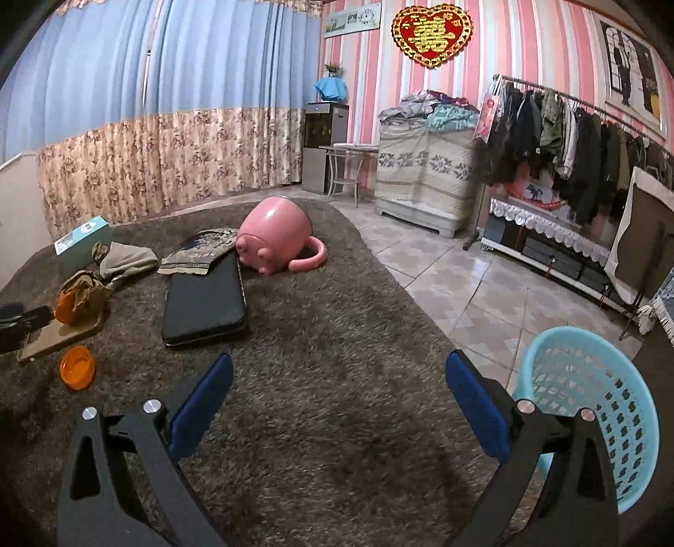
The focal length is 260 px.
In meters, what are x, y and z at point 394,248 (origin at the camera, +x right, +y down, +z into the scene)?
(0.346, -0.174, 1.584)

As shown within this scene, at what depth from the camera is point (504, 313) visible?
1066 millimetres

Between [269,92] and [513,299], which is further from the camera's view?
[269,92]

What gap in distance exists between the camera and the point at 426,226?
190.4 centimetres

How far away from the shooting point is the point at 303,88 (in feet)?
7.75

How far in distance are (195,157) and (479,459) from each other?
103.53 inches

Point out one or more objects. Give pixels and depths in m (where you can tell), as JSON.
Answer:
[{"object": "pink pig-shaped mug", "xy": [276, 232], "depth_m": 0.264}, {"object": "light blue mesh basket", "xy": [589, 404]}, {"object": "black flat case", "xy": [204, 303], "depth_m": 0.206}]

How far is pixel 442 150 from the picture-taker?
5.151 ft

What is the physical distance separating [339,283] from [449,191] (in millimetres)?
1723

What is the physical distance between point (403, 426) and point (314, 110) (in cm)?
288.3

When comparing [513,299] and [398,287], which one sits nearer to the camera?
[398,287]

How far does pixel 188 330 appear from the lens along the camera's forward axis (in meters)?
0.18

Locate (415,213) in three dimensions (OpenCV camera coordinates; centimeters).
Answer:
(59.2, -48.2, 190.4)

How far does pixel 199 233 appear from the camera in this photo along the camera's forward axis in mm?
325

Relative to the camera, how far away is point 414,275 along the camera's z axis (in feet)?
4.31

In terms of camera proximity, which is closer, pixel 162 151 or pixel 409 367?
pixel 409 367

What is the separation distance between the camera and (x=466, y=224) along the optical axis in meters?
1.89

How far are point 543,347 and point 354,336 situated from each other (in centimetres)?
21.4
